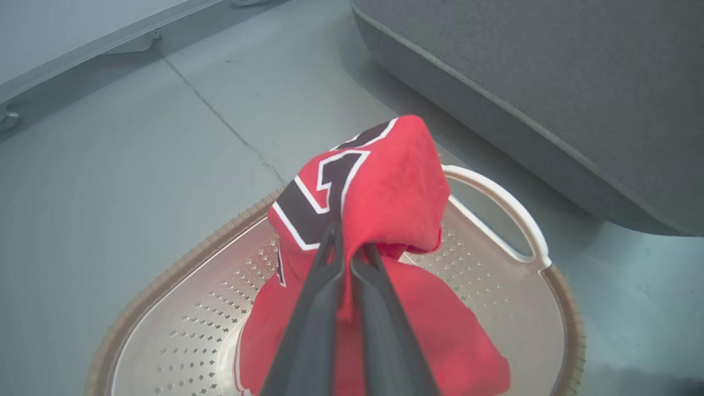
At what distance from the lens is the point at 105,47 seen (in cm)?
39.3

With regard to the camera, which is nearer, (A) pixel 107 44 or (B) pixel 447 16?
(B) pixel 447 16

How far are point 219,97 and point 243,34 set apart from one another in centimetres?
16.7

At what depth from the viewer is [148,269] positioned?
1.032 ft

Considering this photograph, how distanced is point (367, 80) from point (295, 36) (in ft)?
0.577

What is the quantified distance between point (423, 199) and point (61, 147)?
51.8 cm

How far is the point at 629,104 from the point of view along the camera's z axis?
0.228 m

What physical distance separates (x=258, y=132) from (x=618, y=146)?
0.438 m

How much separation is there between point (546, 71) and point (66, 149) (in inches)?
24.07

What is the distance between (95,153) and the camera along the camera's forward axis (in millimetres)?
372

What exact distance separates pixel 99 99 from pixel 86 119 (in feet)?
0.136

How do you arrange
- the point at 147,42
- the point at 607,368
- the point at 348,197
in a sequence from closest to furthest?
the point at 348,197 → the point at 607,368 → the point at 147,42

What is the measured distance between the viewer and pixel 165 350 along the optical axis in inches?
7.46

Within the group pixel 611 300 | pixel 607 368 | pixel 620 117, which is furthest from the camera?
pixel 611 300

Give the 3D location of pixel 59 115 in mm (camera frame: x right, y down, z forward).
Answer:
(-450, -121, 394)

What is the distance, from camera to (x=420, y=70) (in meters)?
0.359

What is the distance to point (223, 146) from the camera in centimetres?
39.9

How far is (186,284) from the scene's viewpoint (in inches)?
7.46

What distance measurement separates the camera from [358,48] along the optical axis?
533 mm

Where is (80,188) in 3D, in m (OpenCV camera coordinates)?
(-0.361, -0.006, 0.347)

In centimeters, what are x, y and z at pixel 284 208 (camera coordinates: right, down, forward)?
(-2.9, 0.7, 11.9)

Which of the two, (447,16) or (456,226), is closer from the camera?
(456,226)

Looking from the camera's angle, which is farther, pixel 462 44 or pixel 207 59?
pixel 207 59
